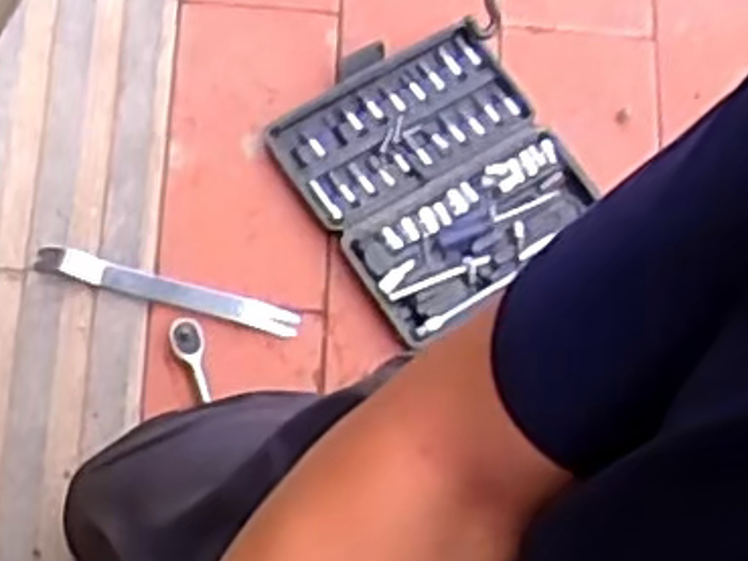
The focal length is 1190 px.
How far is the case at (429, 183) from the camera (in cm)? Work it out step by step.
Endpoints: (354, 70), (505, 286)
Real size: about 24.2 cm
Size in pixels = sqrt((505 - 354)^2 + (286 - 70)^2) = 264 px
Distance = focal length * real size / size in pixels = 1190 * 24.2 / 264 = 109.1 cm
